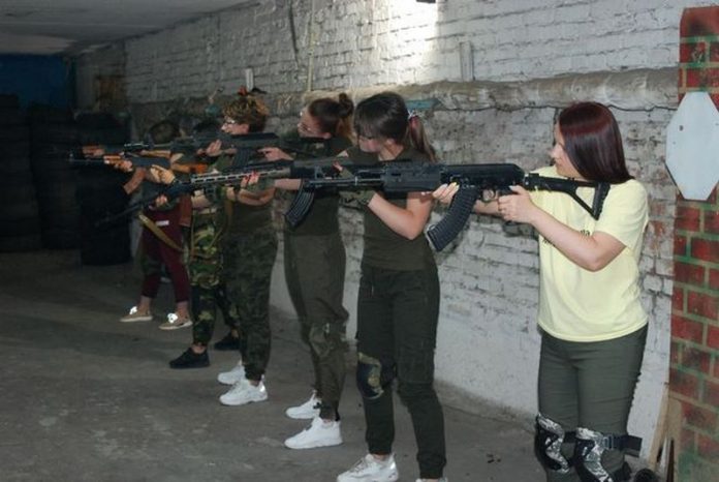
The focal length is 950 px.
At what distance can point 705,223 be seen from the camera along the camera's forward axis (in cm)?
381

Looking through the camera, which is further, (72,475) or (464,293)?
(464,293)

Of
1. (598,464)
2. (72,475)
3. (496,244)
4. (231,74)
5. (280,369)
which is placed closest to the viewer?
(598,464)

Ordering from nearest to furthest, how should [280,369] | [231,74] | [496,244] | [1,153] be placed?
[496,244]
[280,369]
[231,74]
[1,153]

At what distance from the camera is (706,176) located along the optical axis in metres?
3.80

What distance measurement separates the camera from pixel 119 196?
10.5m

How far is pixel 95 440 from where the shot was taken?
5023mm

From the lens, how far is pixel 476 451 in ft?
15.7

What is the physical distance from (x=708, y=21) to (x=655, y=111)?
578 mm

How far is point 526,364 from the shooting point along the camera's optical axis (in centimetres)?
512

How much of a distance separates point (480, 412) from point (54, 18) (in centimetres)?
650

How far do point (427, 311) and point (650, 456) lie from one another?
3.93 feet

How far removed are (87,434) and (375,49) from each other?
3.16m

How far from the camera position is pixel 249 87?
27.6 ft

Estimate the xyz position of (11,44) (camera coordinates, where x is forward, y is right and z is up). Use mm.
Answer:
(12750, -4679, 2635)

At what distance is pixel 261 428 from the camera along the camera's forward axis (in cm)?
518

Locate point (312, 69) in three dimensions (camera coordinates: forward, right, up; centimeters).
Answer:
(738, -37, 133)

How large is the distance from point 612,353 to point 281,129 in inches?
200

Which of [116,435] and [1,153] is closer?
[116,435]

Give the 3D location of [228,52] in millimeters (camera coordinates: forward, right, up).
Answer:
(8906, -1229, 1773)

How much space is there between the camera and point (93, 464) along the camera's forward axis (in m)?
4.66

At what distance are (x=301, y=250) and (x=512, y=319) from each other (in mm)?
1290

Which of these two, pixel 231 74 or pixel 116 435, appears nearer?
pixel 116 435
